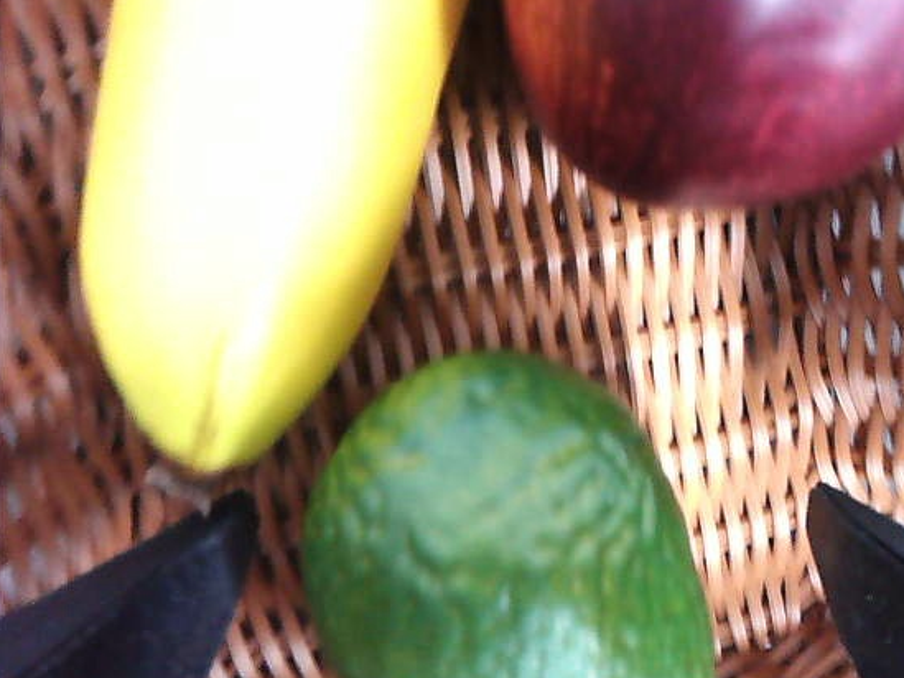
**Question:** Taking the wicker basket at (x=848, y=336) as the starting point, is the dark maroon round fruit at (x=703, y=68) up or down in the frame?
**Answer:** Up.

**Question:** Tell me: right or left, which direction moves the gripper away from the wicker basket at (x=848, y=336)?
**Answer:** Left.

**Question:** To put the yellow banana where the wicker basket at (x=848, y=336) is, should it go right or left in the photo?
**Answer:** Right.

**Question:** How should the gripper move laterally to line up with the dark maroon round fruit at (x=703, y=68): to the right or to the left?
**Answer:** Right.

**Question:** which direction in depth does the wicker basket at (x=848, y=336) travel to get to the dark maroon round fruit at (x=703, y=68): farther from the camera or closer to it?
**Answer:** Closer.

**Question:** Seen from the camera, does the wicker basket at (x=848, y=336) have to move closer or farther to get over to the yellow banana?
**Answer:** Closer.

